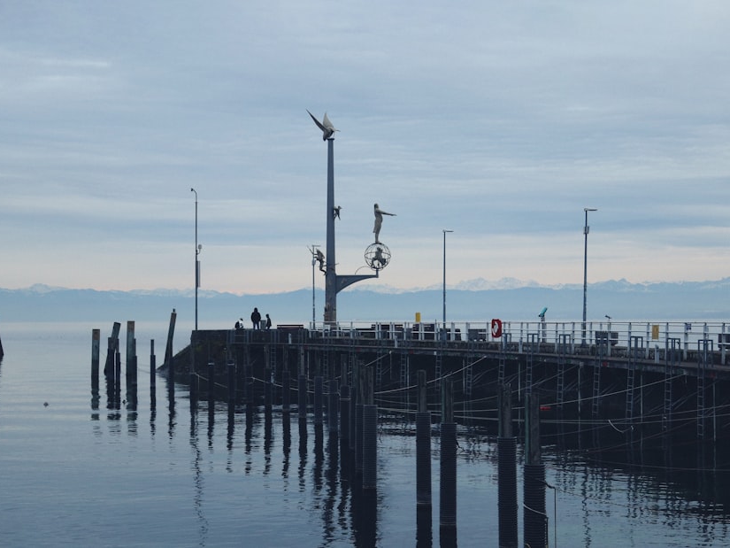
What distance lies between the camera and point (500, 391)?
25524 millimetres

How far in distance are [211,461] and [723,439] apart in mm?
20824

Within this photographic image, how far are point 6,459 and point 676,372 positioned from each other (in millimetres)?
28509

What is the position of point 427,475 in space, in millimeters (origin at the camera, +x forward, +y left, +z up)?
(33590, -1900, -6108)

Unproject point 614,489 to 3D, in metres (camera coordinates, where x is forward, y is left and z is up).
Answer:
(37.94, -8.49, -7.32)

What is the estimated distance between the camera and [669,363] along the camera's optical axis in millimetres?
42839

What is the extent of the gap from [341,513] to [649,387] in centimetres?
1825

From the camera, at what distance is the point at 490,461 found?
1755 inches

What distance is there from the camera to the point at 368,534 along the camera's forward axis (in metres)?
32.1

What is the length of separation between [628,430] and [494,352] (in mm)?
8300

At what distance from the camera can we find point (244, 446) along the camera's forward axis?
51.2 metres

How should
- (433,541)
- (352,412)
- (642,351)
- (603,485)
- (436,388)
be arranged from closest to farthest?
(433,541) → (603,485) → (642,351) → (352,412) → (436,388)

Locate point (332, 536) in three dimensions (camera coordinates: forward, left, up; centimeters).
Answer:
(3230, 96, -764)

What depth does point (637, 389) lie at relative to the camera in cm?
4828

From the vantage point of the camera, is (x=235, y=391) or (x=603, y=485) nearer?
(x=603, y=485)

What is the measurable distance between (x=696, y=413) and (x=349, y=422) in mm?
14345

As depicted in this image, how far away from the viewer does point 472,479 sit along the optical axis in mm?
40487

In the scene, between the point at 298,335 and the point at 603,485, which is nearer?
the point at 603,485

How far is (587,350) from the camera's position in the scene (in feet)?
168

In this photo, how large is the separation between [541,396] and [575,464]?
45.4ft

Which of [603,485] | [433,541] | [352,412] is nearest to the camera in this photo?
[433,541]

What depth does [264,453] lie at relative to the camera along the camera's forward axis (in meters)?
48.9

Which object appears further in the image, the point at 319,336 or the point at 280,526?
the point at 319,336
